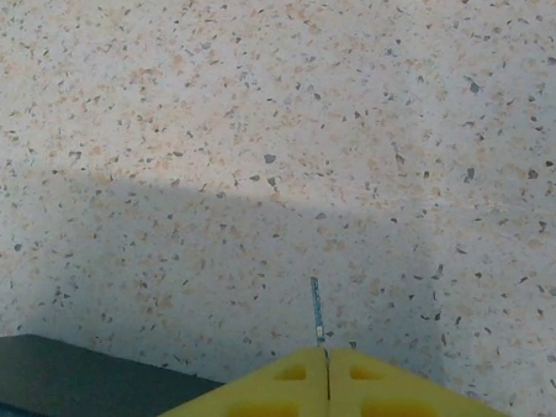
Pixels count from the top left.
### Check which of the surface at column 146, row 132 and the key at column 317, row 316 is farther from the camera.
surface at column 146, row 132

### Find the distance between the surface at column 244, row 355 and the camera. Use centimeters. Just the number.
17.0

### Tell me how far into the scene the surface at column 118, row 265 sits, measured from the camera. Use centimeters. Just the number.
19.0

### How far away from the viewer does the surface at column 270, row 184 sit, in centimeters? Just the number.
17.9

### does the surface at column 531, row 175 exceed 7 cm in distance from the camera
Yes

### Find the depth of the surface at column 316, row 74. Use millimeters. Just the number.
183

